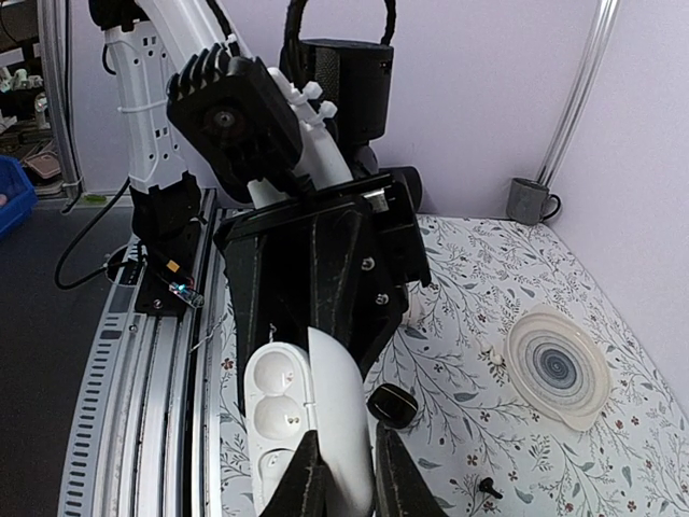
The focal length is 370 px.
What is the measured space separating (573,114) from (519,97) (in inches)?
5.70

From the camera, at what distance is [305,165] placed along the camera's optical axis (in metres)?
0.161

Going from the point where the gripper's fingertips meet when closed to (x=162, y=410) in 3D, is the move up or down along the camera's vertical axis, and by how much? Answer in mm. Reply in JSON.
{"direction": "down", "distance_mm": 112}

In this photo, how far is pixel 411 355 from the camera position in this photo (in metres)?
0.451

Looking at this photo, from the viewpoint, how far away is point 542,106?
26.42 inches

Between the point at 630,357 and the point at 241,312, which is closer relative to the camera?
the point at 241,312

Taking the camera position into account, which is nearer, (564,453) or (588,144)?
(564,453)

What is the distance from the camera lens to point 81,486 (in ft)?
0.807

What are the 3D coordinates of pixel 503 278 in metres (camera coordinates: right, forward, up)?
(0.276, 0.603, -0.038)

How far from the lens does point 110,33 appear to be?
272 mm

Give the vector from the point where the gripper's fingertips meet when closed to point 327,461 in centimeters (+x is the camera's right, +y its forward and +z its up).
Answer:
(-0.6, -1.6, 0.4)

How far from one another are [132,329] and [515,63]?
31.01 inches

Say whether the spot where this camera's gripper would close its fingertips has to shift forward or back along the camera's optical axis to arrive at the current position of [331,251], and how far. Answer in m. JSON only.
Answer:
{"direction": "forward", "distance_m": 0.043}

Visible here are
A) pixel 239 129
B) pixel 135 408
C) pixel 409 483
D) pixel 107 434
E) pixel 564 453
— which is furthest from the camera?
pixel 564 453

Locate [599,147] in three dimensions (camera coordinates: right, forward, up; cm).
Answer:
(53.0, 61.9, 22.9)

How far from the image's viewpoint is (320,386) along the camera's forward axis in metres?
0.093

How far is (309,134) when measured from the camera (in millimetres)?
152

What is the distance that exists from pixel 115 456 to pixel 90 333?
0.566 ft

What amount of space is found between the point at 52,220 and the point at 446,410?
72.1cm

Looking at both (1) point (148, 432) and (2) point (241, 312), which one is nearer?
(2) point (241, 312)

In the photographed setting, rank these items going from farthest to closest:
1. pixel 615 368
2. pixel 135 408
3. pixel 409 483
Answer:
pixel 615 368 > pixel 135 408 > pixel 409 483

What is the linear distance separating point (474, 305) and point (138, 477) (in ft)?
1.644

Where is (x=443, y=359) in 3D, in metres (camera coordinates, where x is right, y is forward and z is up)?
(0.126, 0.454, -0.133)

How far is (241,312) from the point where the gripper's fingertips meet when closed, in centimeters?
6.7

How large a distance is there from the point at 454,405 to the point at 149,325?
390 millimetres

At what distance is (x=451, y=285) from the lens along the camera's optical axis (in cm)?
56.6

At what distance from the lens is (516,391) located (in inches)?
16.70
